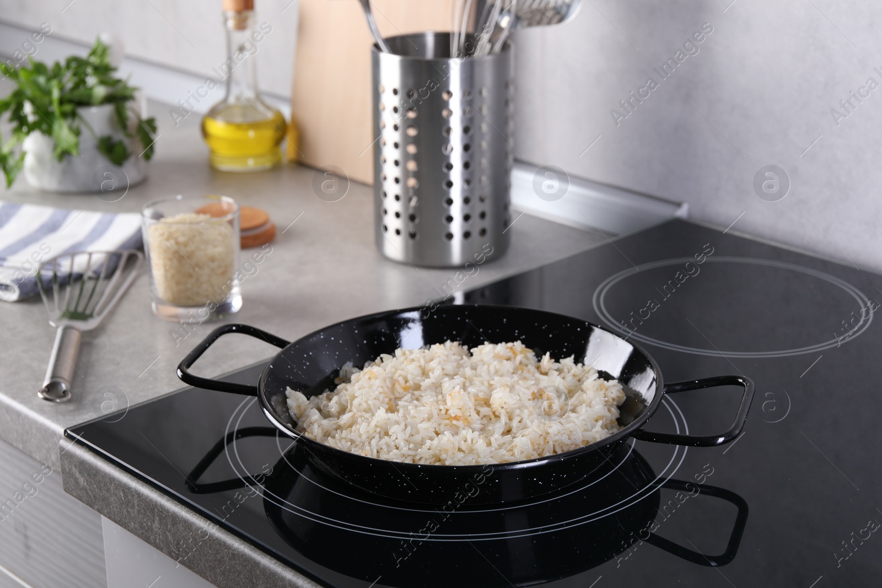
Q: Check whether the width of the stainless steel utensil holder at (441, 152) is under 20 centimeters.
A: Yes
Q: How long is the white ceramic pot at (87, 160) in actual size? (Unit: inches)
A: 4.4
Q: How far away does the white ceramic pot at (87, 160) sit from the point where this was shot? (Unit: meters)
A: 1.321
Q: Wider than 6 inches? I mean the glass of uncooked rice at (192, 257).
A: No
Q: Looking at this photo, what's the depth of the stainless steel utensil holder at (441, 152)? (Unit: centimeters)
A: 112.1
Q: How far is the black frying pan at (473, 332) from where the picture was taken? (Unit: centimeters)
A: 95.2
